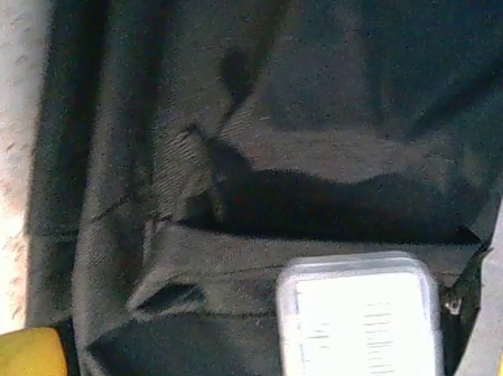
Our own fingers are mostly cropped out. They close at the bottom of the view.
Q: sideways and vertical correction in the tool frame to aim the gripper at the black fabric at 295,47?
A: Right by 0.2 inches and up by 1.2 inches
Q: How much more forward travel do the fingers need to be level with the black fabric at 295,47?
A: Approximately 4.4 inches
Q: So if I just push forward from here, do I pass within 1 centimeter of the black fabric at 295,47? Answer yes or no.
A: No
